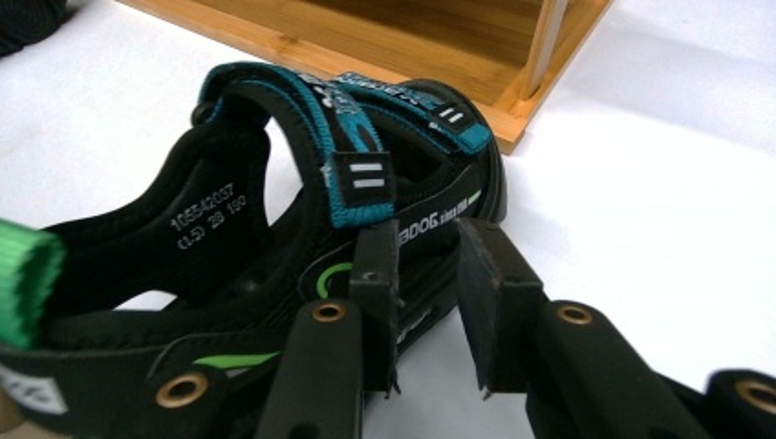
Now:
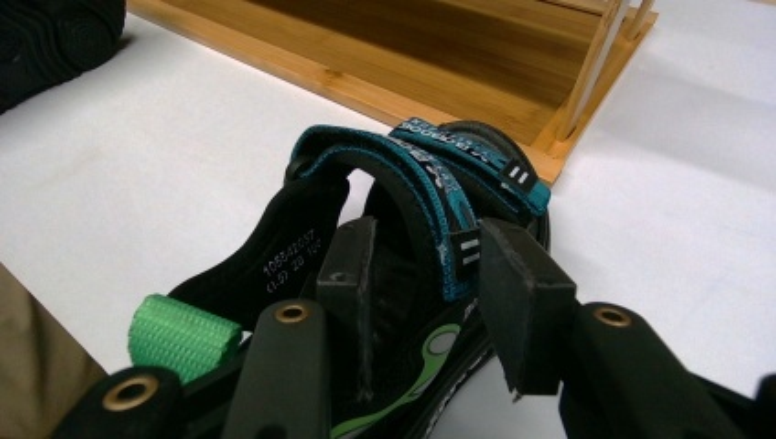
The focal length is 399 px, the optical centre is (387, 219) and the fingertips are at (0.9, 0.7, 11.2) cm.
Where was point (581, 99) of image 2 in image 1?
[540, 55]
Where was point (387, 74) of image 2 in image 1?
[345, 38]
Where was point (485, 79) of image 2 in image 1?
[447, 40]
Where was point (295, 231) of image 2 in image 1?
[208, 184]
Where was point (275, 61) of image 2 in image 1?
[229, 30]
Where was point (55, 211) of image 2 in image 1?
out of view
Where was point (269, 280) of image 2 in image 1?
[181, 235]
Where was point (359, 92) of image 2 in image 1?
[314, 58]
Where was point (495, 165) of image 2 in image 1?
[424, 107]
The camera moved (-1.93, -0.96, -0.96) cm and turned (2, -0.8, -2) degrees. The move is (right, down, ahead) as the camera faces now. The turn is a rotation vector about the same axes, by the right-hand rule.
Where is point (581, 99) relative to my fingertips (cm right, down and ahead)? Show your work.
Same point in image 1: (540, 55)
Lens distortion: small
With the camera's turn undone = (540, 55) rotated by (-2, 0.8, 2) degrees = (550, 76)
Disparity in x = 550 - 581 = -31 px
Pixels from centre = 550 - 387 = 163 px
Depth = (focal length * move right - pixels from centre * move ahead) / disparity = (399 * (-1.93) - 163 * (-0.96)) / (-31) = (-770.07 - (-156.48)) / (-31) = -613.59 / (-31) = 19.8 cm
Right of the camera = (x - centre x) * depth / focal length = (581 - 387) * 19.8 / 399 = 9.6 cm
Down from the camera = (y - centre y) * depth / focal length = (99 - 219) * 19.8 / 399 = -6.0 cm
From the fingertips = (right, down, depth) - fingertips = (9.6, -6.0, 19.8) - (0.9, 0.7, 11.2) = (8.7, -6.7, 8.6) cm
Is that point where the fingertips would close? no
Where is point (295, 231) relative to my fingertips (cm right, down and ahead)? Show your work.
Same point in image 1: (208, 184)
Lens distortion: small
With the camera's turn undone = (208, 184) rotated by (-2, 0.8, 2) degrees = (216, 192)
Disparity in x = 216 - 295 = -79 px
Pixels from centre = 216 - 387 = -171 px
Depth = (focal length * move right - pixels from centre * move ahead) / disparity = (399 * (-1.93) - (-171) * (-0.96)) / (-79) = (-770.07 - 164.16) / (-79) = -934.23 / (-79) = 11.8 cm
Right of the camera = (x - centre x) * depth / focal length = (295 - 387) * 11.8 / 399 = -2.7 cm
Down from the camera = (y - centre y) * depth / focal length = (231 - 219) * 11.8 / 399 = 0.4 cm
From the fingertips = (right, down, depth) - fingertips = (-2.7, 0.4, 11.8) - (0.9, 0.7, 11.2) = (-3.6, -0.3, 0.6) cm
Is that point where the fingertips would close? maybe
